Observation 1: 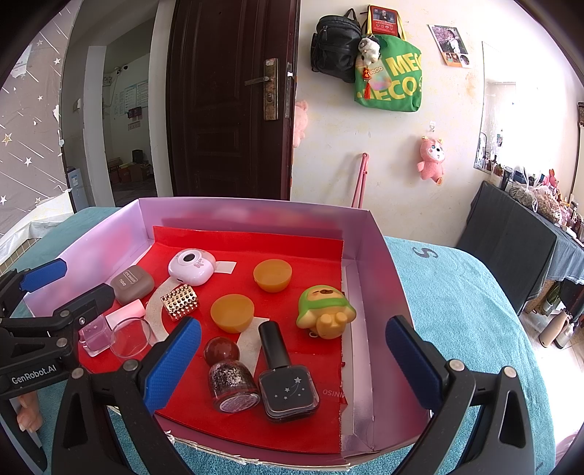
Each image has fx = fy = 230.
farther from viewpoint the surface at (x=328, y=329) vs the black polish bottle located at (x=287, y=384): surface at (x=328, y=329)
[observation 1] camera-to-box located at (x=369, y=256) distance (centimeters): 21.0
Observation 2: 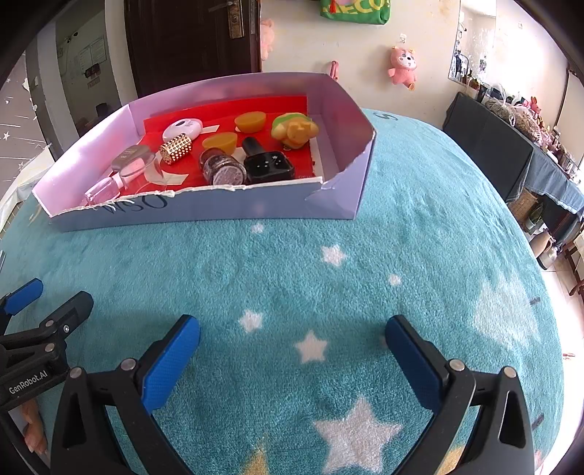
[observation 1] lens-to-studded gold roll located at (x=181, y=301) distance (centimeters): 17.4
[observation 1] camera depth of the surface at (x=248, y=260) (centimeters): 25.3
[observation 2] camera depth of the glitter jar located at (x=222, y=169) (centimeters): 14.7
